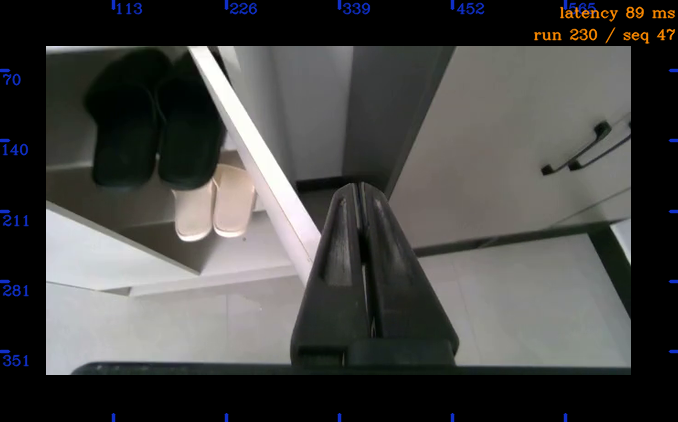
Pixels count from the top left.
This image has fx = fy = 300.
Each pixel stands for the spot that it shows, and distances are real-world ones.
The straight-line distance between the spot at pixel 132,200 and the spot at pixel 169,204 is 0.070 meters.
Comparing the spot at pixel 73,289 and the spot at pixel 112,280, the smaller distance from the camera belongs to the spot at pixel 112,280.
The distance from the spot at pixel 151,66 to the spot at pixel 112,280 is 0.588 meters.
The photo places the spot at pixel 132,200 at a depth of 0.629 meters.
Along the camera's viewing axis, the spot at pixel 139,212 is 0.638 meters out.
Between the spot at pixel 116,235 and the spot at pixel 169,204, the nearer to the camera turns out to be the spot at pixel 116,235.
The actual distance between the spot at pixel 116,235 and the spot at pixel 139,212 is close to 0.137 meters.
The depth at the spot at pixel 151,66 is 0.443 meters.
